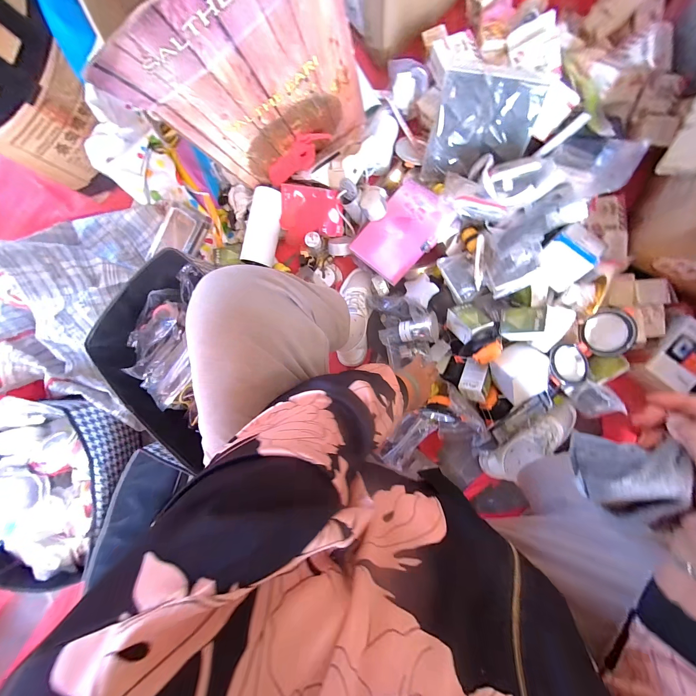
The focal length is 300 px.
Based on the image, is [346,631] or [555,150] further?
[555,150]

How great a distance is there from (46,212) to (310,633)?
1.219m

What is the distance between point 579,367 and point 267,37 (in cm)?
76.9

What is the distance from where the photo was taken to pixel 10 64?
553mm

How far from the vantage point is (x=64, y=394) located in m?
0.733

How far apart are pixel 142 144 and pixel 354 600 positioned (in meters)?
1.016

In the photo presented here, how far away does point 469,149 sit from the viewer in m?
0.634

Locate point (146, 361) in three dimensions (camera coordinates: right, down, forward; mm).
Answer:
(-480, 33, 704)

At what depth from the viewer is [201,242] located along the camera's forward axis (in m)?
0.774

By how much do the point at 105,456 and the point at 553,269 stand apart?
1.081 meters

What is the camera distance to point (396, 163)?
0.705m

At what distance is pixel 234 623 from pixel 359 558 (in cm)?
7.8

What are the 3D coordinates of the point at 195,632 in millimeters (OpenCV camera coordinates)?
(-56, 105, 109)

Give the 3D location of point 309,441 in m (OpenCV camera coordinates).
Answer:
(-0.029, 0.073, 0.229)

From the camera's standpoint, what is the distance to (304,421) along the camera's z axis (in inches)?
10.19

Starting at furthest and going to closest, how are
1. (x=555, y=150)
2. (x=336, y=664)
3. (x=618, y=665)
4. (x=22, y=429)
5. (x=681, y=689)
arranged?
(x=22, y=429) > (x=555, y=150) > (x=618, y=665) > (x=681, y=689) > (x=336, y=664)

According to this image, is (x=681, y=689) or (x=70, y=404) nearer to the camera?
(x=681, y=689)

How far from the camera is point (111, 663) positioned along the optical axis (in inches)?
3.53

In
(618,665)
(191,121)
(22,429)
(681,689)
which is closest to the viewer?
(681,689)

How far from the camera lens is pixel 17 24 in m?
0.546

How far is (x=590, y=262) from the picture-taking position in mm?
535

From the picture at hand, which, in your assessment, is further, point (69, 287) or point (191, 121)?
point (69, 287)

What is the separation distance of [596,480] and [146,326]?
32.80 inches
